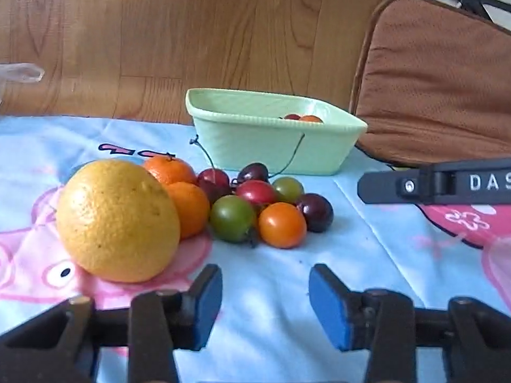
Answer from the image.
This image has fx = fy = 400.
In a mirrored copy of the camera image, which side of the large yellow-orange citrus fruit seen at (118, 218) would the orange cherry tomato seen at (281, 220) appear on: right or left? Return JSON.
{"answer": "left"}
Is the arm more likely to bump nearby things while moving the orange cherry tomato seen at (281, 220) than while moving the large yellow-orange citrus fruit seen at (118, 218)? Return JSON.
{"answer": "no"}
Imagine a barrier running down the left edge of the frame. Which would be nearer to it sideways, the large yellow-orange citrus fruit seen at (118, 218) or the orange cherry tomato seen at (281, 220)? Return JSON.
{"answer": "the large yellow-orange citrus fruit"}
Suppose a robot drags the brown cushion seen at (446, 85) a little to the right. Relative to the image, is that away from the centre or toward the centre? Return JSON.
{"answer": "away from the centre"}
